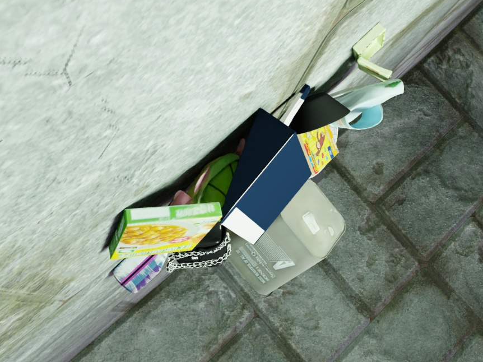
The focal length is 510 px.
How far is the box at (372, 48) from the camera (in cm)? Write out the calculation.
Edges: (374, 25), (383, 81)
Actual span ≈ 11.0 cm
Span in the image = √((383 - 374)² + (81 - 25)²) = 57 px
Depth = focal length · actual span / span in the image = 510 · 11.0 / 57 = 98.4 cm
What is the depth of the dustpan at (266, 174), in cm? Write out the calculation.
Edges: (305, 84), (249, 243)
Actual span ≈ 28.1 cm
Span in the image = √((305 - 249)² + (243 - 84)²) = 169 px
Depth = focal length · actual span / span in the image = 510 · 28.1 / 169 = 84.8 cm
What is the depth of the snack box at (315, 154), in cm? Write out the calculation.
Edges: (298, 133), (312, 178)
Actual span ≈ 9.4 cm
Span in the image = √((312 - 298)² + (178 - 133)²) = 47 px
Depth = focal length · actual span / span in the image = 510 · 9.4 / 47 = 102.0 cm
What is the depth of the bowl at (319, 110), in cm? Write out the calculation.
Edges: (289, 126), (340, 103)
Actual span ≈ 10.7 cm
Span in the image = √((340 - 289)² + (126 - 103)²) = 56 px
Depth = focal length · actual span / span in the image = 510 · 10.7 / 56 = 97.4 cm
